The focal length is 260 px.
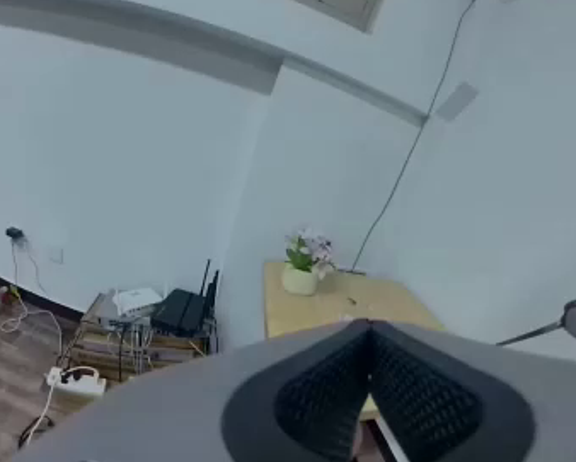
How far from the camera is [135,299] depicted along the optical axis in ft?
3.592

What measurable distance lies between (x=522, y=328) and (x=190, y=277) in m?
1.322

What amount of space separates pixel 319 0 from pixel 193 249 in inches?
47.00

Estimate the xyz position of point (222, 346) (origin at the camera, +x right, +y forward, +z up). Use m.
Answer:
(-0.333, 1.268, -0.560)

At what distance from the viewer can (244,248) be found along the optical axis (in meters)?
1.112

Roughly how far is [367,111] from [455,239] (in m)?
0.638

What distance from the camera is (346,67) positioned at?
0.846 metres

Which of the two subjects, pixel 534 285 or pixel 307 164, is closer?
pixel 534 285

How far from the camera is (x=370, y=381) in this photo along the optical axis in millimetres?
105

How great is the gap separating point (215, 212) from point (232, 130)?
35.8 cm

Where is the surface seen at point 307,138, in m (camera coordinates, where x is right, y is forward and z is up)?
(0.067, 0.982, 0.362)

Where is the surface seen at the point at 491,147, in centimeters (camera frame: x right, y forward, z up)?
(72.4, 70.1, 29.4)

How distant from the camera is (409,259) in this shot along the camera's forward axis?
42.51 inches

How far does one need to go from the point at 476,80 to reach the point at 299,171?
0.842m

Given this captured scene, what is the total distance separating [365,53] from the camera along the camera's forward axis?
828mm

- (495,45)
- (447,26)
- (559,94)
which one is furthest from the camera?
(447,26)

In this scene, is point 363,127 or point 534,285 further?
point 363,127

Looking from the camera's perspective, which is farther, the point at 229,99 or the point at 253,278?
the point at 253,278

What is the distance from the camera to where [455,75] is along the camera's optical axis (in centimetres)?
79.6

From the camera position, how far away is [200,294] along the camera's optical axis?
1274 mm

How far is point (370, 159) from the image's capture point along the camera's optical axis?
1022 millimetres

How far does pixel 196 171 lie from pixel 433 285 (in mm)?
1087

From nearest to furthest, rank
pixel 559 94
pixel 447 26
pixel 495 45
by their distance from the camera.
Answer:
pixel 559 94, pixel 495 45, pixel 447 26
